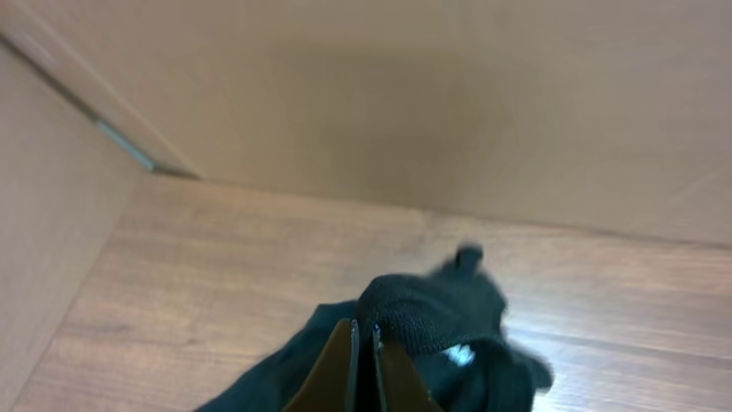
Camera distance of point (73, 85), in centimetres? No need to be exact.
46 cm
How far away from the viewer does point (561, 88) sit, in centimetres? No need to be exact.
33 cm
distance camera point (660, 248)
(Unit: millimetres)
543 mm
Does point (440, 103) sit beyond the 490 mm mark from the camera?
no
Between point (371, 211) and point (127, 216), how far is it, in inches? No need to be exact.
16 in
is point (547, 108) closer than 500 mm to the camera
yes
